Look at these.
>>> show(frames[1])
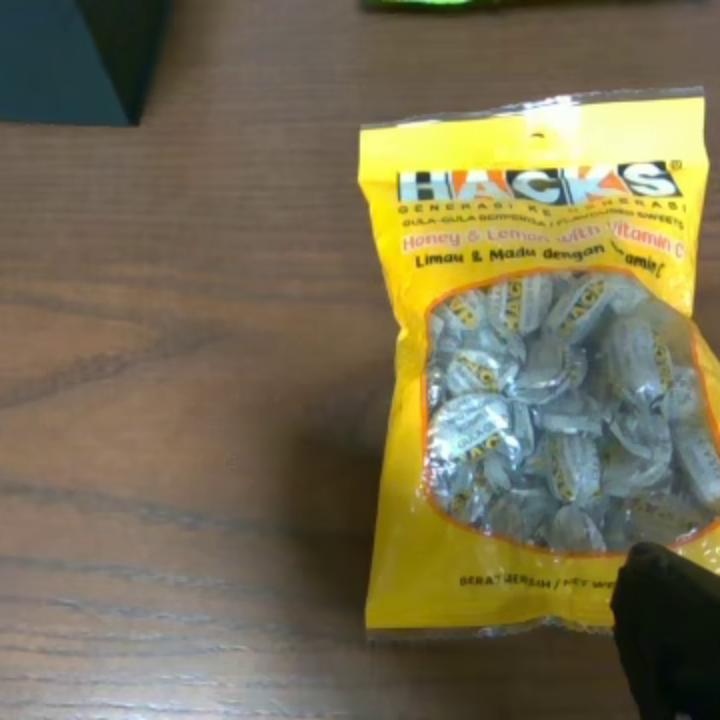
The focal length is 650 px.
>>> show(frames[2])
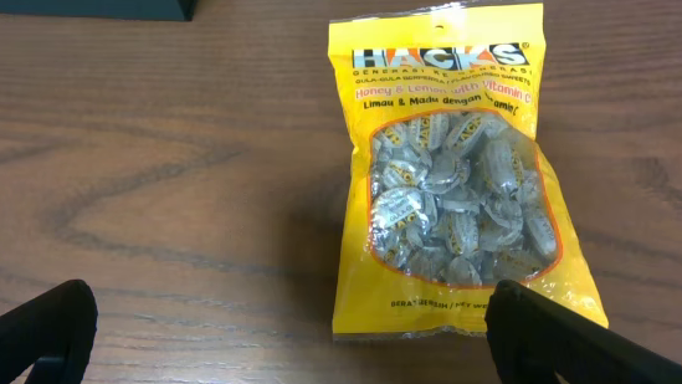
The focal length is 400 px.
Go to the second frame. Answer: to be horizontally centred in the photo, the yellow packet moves left.
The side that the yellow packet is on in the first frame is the right.
